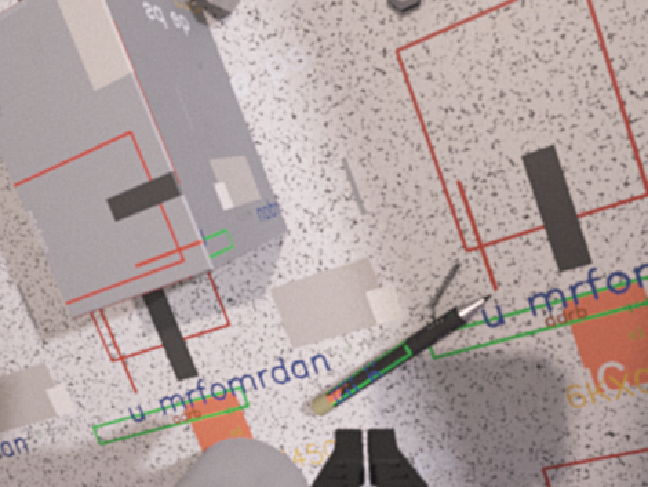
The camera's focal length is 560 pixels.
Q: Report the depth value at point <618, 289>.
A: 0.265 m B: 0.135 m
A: A
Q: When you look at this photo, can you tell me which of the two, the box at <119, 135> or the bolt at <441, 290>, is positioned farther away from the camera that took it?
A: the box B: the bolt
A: B
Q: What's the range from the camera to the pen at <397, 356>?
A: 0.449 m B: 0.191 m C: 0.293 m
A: C
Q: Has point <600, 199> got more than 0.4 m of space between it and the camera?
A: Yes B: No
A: B
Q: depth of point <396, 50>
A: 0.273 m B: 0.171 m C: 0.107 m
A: A
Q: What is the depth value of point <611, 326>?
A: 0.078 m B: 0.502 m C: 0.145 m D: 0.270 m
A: D
